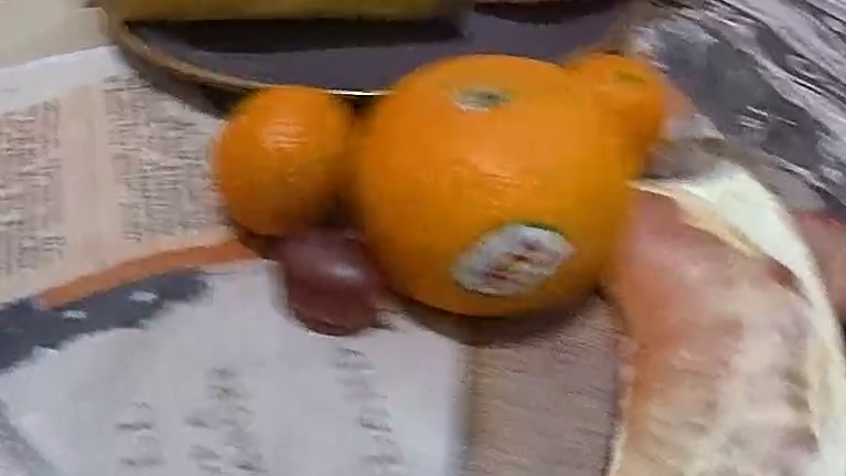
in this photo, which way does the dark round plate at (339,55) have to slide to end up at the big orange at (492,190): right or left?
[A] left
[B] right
B
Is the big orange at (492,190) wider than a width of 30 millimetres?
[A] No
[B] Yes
B
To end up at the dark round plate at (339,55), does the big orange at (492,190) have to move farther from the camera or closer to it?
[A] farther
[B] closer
A
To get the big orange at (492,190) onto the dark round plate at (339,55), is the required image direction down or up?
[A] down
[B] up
B
